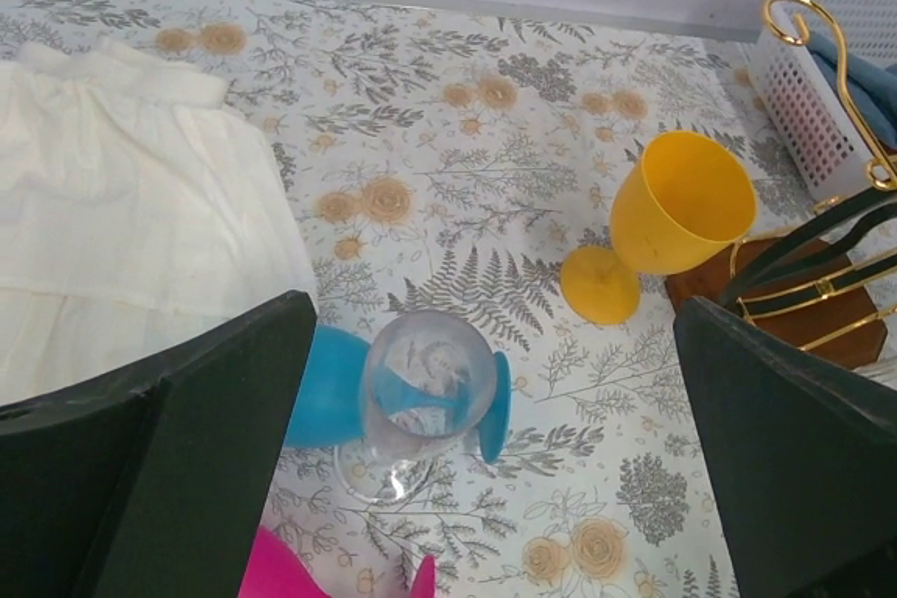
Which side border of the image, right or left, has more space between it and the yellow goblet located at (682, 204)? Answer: left
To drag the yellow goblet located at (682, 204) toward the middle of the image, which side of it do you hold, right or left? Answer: left
